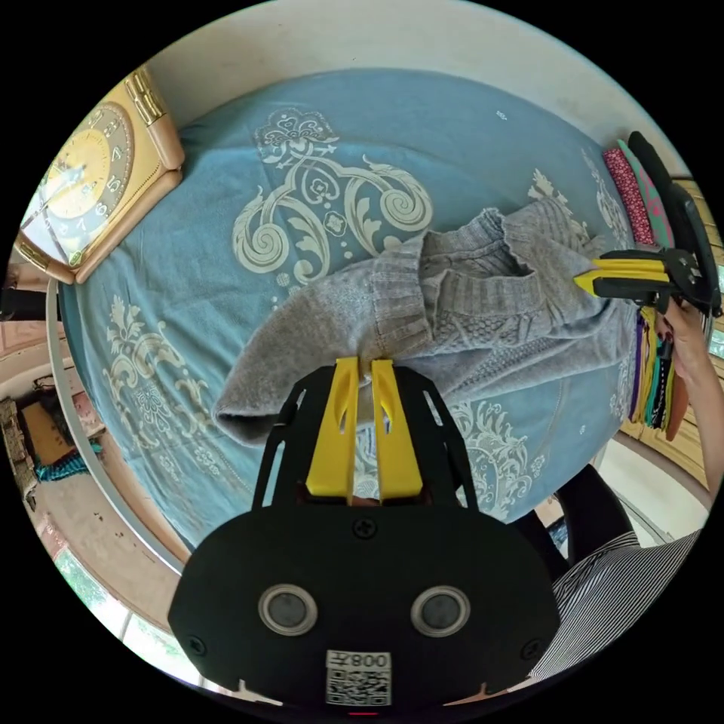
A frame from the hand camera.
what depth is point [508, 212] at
210 mm

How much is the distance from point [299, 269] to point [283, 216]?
74 mm

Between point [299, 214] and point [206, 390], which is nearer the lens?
Point [299, 214]

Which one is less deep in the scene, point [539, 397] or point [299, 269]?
Point [299, 269]

